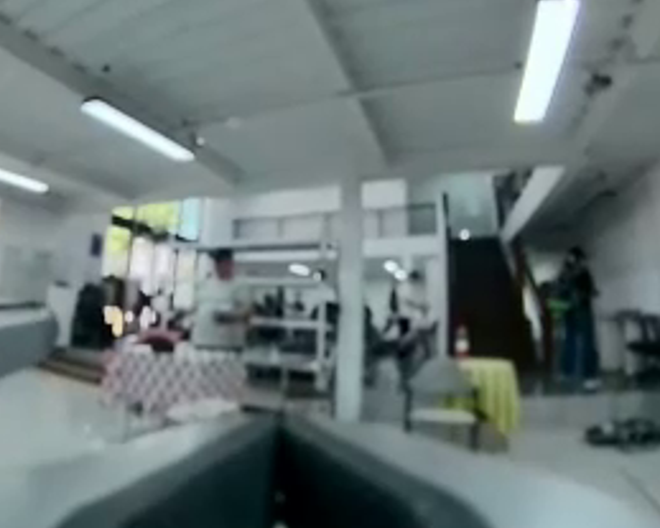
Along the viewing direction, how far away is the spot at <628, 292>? Looking through the camera, the spot at <628, 292> is about 4.46 m away.
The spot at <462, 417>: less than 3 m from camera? Yes.
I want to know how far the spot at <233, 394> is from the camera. The distance from the camera to the spot at <233, 394> comes out to 2.86 m.
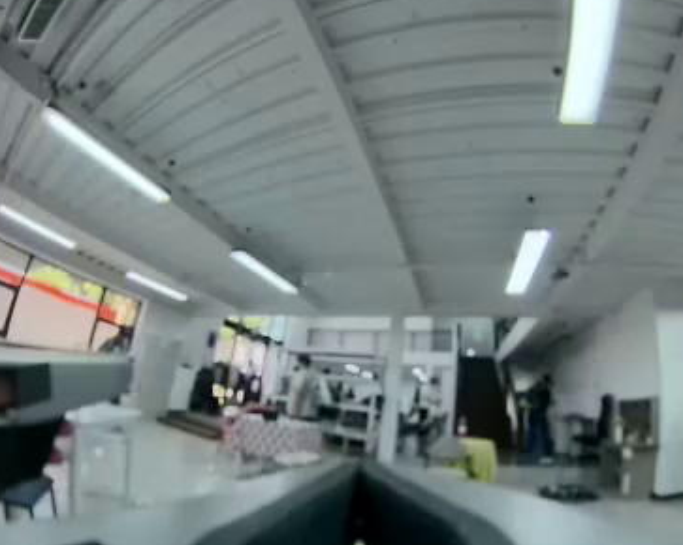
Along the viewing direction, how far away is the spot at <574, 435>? Looking through the camera, the spot at <574, 435> is about 3.35 m away.
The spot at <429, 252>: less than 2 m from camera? No.
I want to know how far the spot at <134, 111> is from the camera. The distance from the camera to the spot at <134, 111> comes out to 1.90 m.
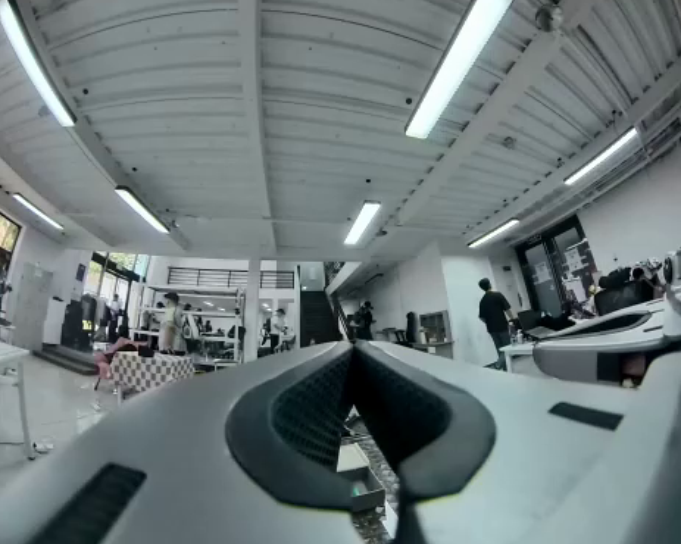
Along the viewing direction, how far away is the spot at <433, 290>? Looking through the camera, the spot at <433, 290> is about 4.53 m away.
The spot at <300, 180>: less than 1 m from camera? No.
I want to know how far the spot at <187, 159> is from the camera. The distance from the camera to the spot at <187, 159> comes out to 2.02 m.
